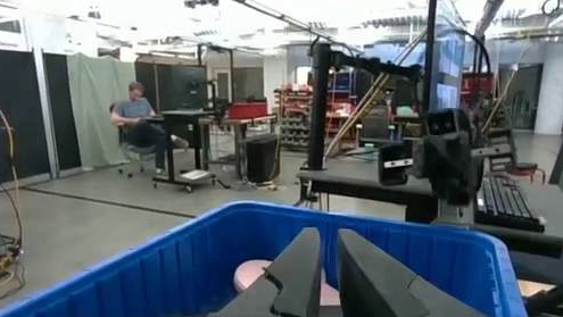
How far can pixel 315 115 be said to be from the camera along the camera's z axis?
3.754ft

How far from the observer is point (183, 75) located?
5.112 metres

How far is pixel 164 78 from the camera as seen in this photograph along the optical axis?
5.065 metres

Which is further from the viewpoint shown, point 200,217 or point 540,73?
point 540,73

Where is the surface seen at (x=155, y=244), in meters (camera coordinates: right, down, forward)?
(-0.165, 0.114, 0.483)

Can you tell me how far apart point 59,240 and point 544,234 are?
3.350 meters

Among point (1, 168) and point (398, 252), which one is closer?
point (398, 252)

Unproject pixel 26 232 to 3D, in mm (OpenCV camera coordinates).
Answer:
(-2222, 648, 3240)

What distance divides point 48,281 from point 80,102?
3319 mm

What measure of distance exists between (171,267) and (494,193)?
0.969 meters

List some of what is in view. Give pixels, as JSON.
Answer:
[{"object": "desk", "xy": [188, 115]}, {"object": "pink slide", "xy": [249, 275]}]

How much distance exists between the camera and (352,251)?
86 mm

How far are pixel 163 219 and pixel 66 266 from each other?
0.990m

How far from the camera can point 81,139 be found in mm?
5129

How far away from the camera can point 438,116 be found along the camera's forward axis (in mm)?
542

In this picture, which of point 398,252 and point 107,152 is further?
point 107,152

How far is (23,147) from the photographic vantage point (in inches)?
177.95

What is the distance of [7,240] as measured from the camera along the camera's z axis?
2.772m
